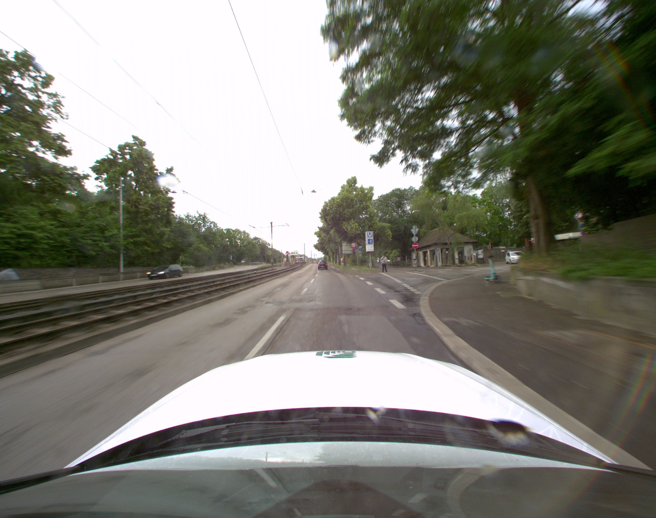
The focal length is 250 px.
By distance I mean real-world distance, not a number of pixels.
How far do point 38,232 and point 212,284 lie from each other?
13706 millimetres

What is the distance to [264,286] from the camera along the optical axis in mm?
13670

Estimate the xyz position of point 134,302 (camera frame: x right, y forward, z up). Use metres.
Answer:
(-6.93, 8.57, -1.54)

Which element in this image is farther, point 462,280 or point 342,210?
point 342,210

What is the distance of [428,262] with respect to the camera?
36684mm

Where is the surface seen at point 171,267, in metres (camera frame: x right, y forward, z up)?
(-18.27, 27.84, -1.10)

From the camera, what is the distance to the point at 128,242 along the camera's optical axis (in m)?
26.0

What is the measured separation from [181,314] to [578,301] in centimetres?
958

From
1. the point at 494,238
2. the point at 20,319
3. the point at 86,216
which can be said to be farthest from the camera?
the point at 494,238

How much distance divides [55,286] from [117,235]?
27.6 feet

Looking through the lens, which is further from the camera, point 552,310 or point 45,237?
point 45,237

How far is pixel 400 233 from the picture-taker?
1758 inches

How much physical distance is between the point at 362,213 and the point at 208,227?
59600mm

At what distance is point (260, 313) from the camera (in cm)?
692

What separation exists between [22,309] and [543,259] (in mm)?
16535

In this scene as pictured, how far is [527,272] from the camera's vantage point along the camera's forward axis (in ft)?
24.8

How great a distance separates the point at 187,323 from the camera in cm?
589

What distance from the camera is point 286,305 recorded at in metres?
7.99

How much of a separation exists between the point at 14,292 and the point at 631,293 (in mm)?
27182

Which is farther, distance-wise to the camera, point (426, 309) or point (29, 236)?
point (29, 236)

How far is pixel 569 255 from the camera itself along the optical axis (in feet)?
24.4

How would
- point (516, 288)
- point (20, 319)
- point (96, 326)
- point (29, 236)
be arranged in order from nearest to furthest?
point (96, 326) < point (20, 319) < point (516, 288) < point (29, 236)

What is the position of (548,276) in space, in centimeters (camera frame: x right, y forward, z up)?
(559, 636, -49)
